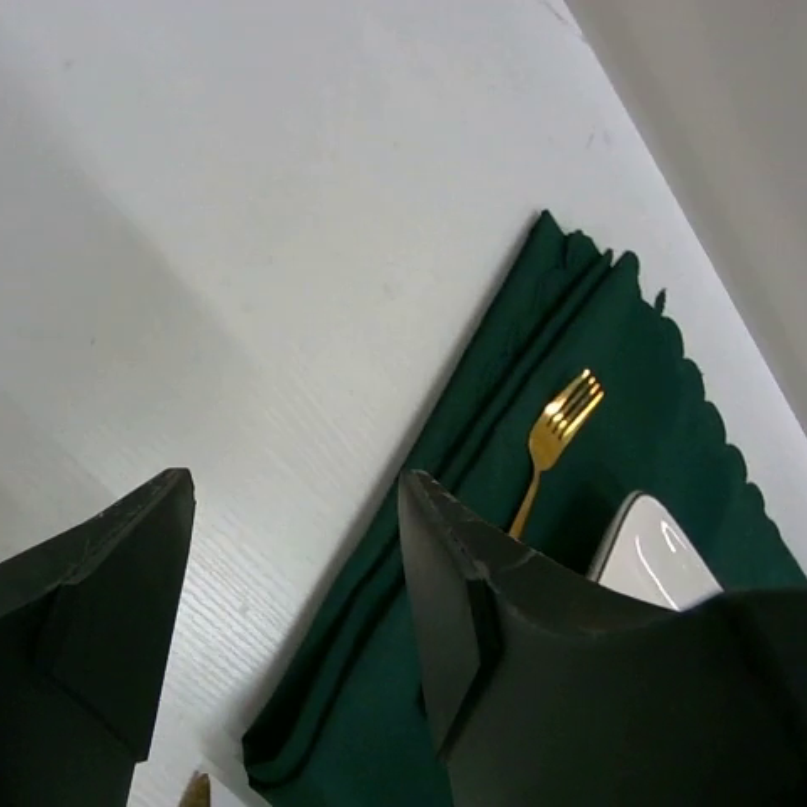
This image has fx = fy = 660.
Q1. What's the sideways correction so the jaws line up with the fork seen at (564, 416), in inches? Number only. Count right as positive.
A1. +5.0

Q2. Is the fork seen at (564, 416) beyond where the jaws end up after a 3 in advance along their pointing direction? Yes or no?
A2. yes

